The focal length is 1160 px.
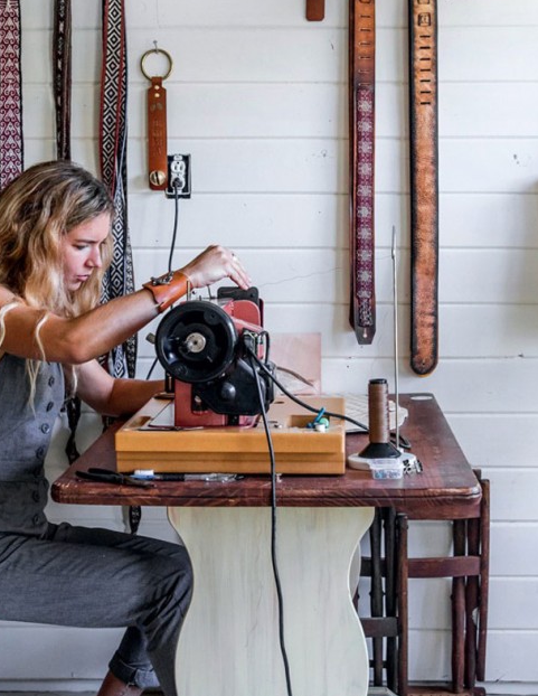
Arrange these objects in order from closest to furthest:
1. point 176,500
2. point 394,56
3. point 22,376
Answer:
point 176,500, point 22,376, point 394,56

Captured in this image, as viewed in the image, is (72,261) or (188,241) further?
(188,241)

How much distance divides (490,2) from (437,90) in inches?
11.6

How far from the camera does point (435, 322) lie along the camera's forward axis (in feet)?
11.4

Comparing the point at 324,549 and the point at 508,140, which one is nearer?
the point at 324,549

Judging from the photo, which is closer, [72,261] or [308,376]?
[72,261]

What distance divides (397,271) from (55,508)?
128 centimetres

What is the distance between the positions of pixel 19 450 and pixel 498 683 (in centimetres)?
176

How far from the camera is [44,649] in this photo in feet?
11.8

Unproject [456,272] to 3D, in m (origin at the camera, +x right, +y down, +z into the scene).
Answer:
(0.57, -0.23, 3.53)

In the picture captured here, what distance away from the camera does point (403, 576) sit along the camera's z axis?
333cm

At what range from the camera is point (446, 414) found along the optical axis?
11.6ft

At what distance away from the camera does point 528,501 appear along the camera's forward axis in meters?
3.57

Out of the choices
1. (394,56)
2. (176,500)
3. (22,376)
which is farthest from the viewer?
(394,56)

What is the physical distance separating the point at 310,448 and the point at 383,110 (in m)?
1.53

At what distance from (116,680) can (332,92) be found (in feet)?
5.91

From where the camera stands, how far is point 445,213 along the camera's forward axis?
3511 millimetres

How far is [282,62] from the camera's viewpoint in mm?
3473

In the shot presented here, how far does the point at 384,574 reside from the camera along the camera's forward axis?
3.50 metres

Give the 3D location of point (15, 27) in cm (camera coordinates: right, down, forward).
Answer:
(-75, -95, 343)

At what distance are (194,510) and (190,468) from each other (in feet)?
0.39

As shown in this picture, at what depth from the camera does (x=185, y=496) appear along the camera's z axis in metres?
2.21

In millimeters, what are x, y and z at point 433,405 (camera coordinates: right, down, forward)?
(458, 161, 3252)
